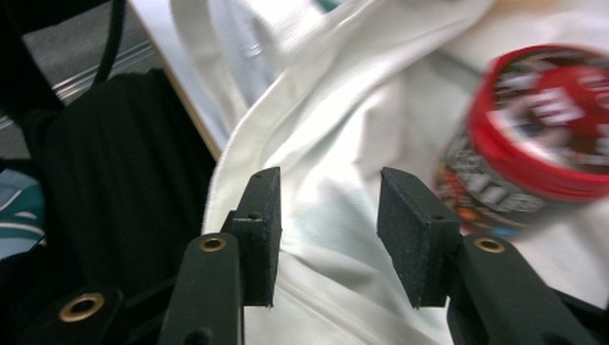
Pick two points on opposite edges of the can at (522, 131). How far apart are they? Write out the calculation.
Real span ≈ 7.5 cm
Edge pixels: (522, 48), (522, 227)
Span in the image = 227 − 48 = 179 px
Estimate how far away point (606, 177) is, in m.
0.098
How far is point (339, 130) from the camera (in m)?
0.147
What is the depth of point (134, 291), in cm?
23.6
